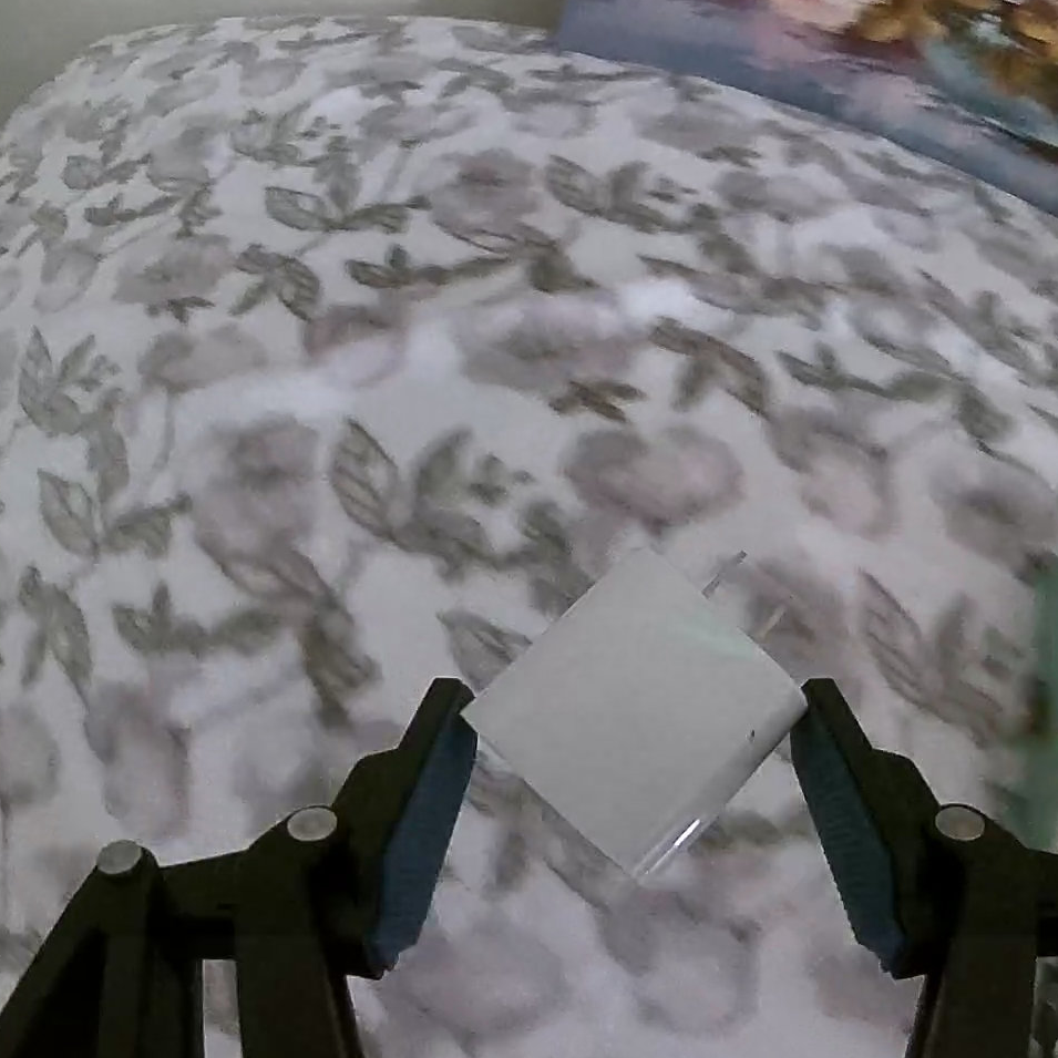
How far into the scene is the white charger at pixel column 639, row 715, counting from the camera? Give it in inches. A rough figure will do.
I'd estimate 4 in.
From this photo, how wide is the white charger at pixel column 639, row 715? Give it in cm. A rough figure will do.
I'd estimate 4 cm.
